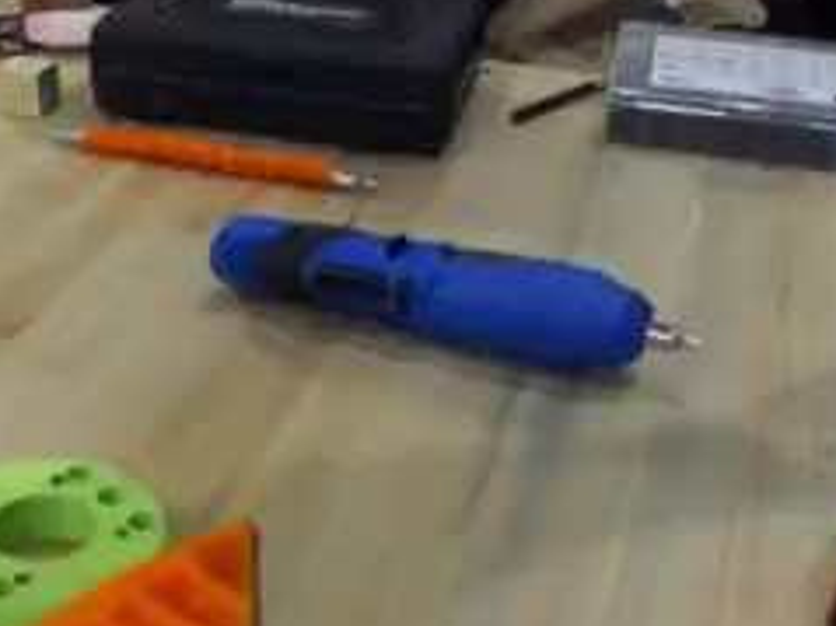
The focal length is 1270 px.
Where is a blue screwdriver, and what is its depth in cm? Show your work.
Location: (533, 313)
Opposite edges: (212, 260), (692, 337)
Apparent size = √((692 - 212)² + (337 - 260)²) = 486 px
Real size ≈ 22.8 cm
Depth = focal length × real size / apparent size = 1270 × 22.8 / 486 = 59.6 cm
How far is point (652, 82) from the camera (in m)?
0.847
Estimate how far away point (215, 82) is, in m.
0.785
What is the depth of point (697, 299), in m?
0.640
